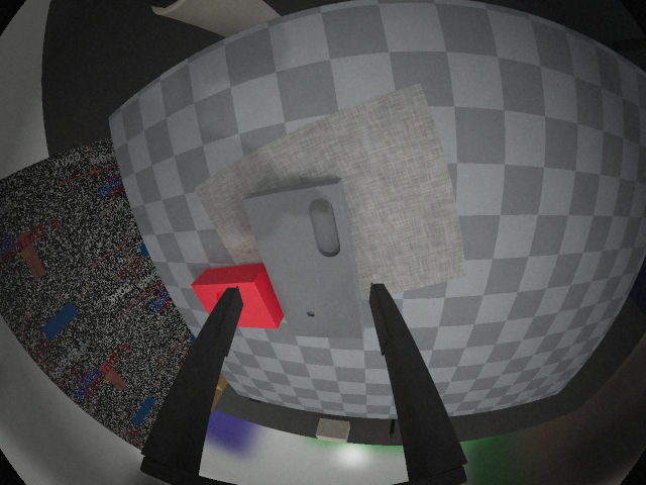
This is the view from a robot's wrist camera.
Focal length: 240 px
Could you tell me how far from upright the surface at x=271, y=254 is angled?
90°
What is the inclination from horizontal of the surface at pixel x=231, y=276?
90°
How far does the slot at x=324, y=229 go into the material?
0.8 centimeters
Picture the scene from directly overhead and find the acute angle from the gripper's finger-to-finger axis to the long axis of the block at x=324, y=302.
80°
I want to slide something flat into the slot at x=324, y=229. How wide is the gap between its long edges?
2.3 centimeters
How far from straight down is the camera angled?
31°
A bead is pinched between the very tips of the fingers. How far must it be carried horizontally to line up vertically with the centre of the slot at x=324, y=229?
1.9 centimeters
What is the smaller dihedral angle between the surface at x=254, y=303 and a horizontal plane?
0°
